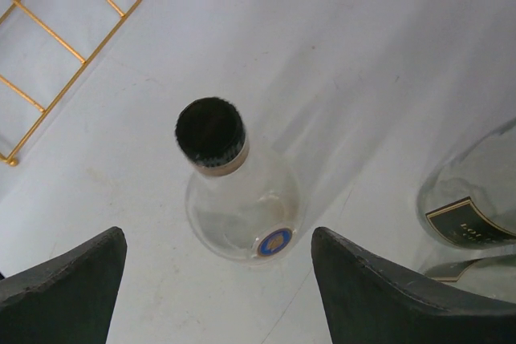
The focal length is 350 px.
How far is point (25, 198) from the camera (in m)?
0.441
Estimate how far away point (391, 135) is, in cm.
37.5
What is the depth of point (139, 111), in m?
0.441
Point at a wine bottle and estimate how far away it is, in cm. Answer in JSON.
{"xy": [511, 278], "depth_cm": 19.7}
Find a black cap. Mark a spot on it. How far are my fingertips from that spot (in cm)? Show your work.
Where the fingertips would meet: pixel (216, 234), depth ≈ 14.9 cm
Black cap: pixel (209, 130), depth ≈ 14.1 cm
Ahead = object depth - fingertip depth = 14.1 - 14.9 = -0.8 cm
Right of the fingertips ≈ -0.3 cm
Down from the fingertips ≈ -4.3 cm
Total distance = sqrt(ahead^2 + right^2 + down^2) = sqrt((-0.8)^2 + (-0.3)^2 + (-4.3)^2) = 4.4 cm
